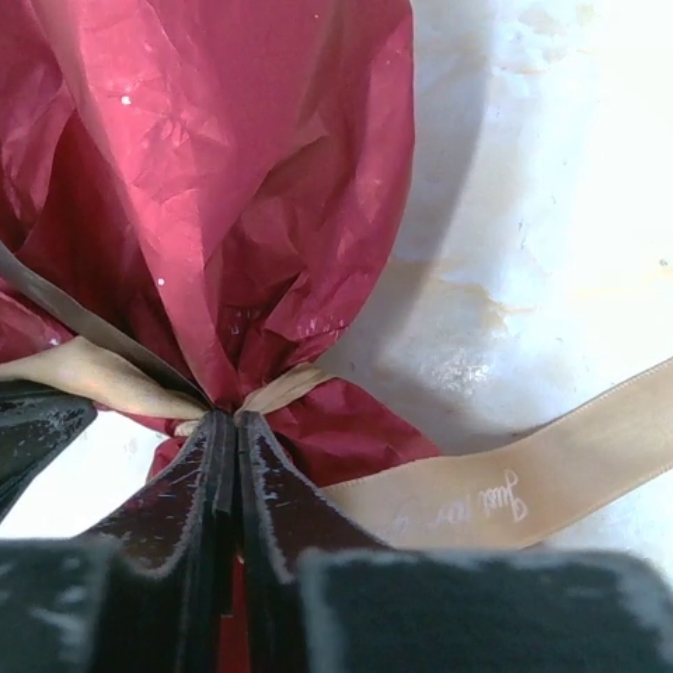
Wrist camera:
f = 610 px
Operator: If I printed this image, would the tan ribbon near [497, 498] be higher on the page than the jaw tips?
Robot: no
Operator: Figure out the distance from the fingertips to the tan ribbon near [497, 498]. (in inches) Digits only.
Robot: 3.6
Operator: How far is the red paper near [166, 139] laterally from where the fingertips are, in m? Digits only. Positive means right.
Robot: -0.013
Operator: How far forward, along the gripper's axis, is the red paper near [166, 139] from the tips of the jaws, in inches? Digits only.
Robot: 1.1
